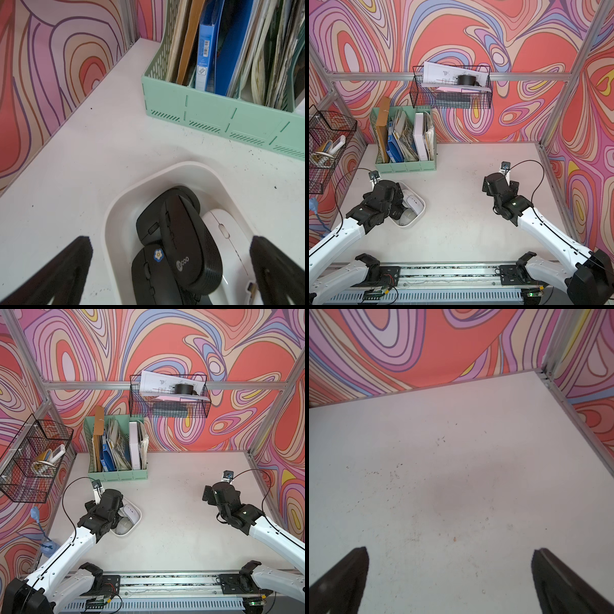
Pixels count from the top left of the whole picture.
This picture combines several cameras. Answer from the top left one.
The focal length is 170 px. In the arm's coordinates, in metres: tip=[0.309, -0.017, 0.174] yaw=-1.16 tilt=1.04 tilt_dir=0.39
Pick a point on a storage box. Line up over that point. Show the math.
Storage box: pixel (188, 165)
Where the gripper would land: (166, 257)
Offset right in the picture ≈ 0.030 m
Offset up in the picture ≈ 0.104 m
Picture right, in the arm's axes = (cos(yaw), sin(yaw)) = (cos(-1.16), sin(-1.16)) = (0.399, -0.917)
Picture up, in the arm's axes = (-sin(yaw), cos(yaw)) = (0.917, 0.399)
Move = offset right * picture right + offset up * picture up = 0.030 * (0.399, -0.917) + 0.104 * (0.917, 0.399) = (0.107, 0.014) m
Target = tip + move = (0.309, -0.017) + (0.107, 0.014) = (0.416, -0.003) m
Distance to move = sqrt(0.107^2 + 0.014^2) = 0.108 m
Lined up already (within 0.02 m)? 0.108 >= 0.02, so no
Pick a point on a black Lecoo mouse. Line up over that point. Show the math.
Black Lecoo mouse: pixel (188, 245)
Where the gripper would land: (166, 257)
Offset right in the picture ≈ 0.022 m
Offset up in the picture ≈ 0.009 m
Picture right, in the arm's axes = (cos(yaw), sin(yaw)) = (cos(-1.16), sin(-1.16)) = (0.399, -0.917)
Picture up, in the arm's axes = (-sin(yaw), cos(yaw)) = (0.917, 0.399)
Move = offset right * picture right + offset up * picture up = 0.022 * (0.399, -0.917) + 0.009 * (0.917, 0.399) = (0.017, -0.017) m
Target = tip + move = (0.309, -0.017) + (0.017, -0.017) = (0.326, -0.034) m
Distance to move = sqrt(0.017^2 + (-0.017)^2) = 0.024 m
Lined up already (within 0.02 m)? 0.024 >= 0.02, so no
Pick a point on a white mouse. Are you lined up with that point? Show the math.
White mouse: pixel (224, 237)
Where the gripper would land: (166, 257)
Offset right in the picture ≈ 0.065 m
Offset up in the picture ≈ 0.017 m
Picture right, in the arm's axes = (cos(yaw), sin(yaw)) = (cos(-1.16), sin(-1.16)) = (0.399, -0.917)
Picture up, in the arm's axes = (-sin(yaw), cos(yaw)) = (0.917, 0.399)
Move = offset right * picture right + offset up * picture up = 0.065 * (0.399, -0.917) + 0.017 * (0.917, 0.399) = (0.042, -0.053) m
Target = tip + move = (0.309, -0.017) + (0.042, -0.053) = (0.351, -0.070) m
Distance to move = sqrt(0.042^2 + (-0.053)^2) = 0.068 m
Lined up (within 0.02 m)? 0.068 >= 0.02, so no
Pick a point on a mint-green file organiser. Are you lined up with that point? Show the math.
Mint-green file organiser: pixel (241, 124)
Where the gripper would land: (166, 257)
Offset right in the picture ≈ 0.126 m
Offset up in the picture ≈ 0.182 m
Picture right, in the arm's axes = (cos(yaw), sin(yaw)) = (cos(-1.16), sin(-1.16)) = (0.399, -0.917)
Picture up, in the arm's axes = (-sin(yaw), cos(yaw)) = (0.917, 0.399)
Move = offset right * picture right + offset up * picture up = 0.126 * (0.399, -0.917) + 0.182 * (0.917, 0.399) = (0.217, -0.043) m
Target = tip + move = (0.309, -0.017) + (0.217, -0.043) = (0.526, -0.060) m
Distance to move = sqrt(0.217^2 + (-0.043)^2) = 0.221 m
Lined up (within 0.02 m)? 0.221 >= 0.02, so no
